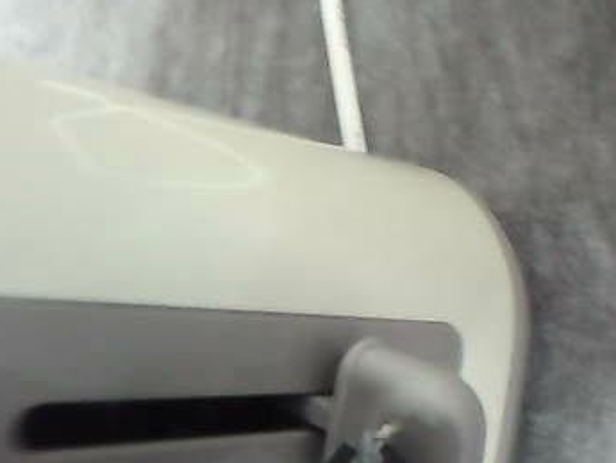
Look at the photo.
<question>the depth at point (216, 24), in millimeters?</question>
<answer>319 mm</answer>
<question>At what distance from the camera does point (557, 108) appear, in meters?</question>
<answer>0.206 m</answer>
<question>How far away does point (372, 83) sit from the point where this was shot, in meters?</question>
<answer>0.256 m</answer>
